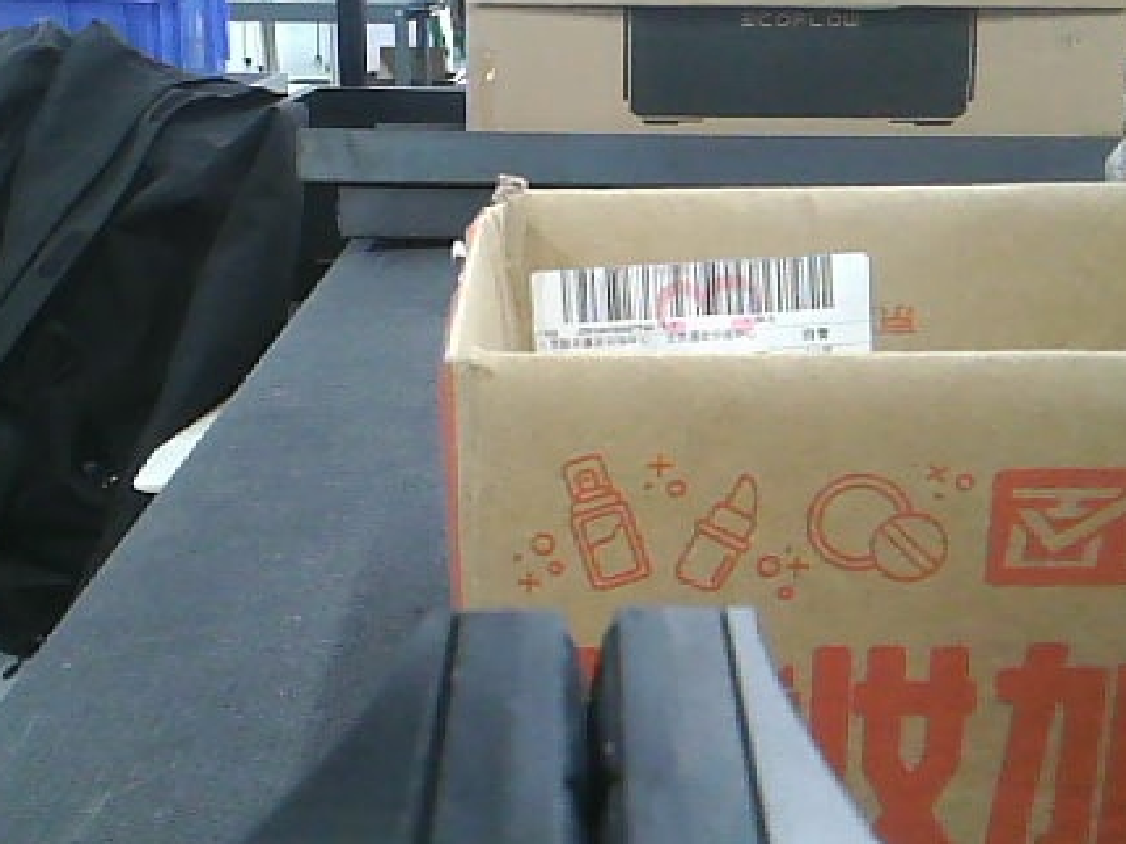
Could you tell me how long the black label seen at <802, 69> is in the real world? 245mm
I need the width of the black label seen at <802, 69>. 74mm
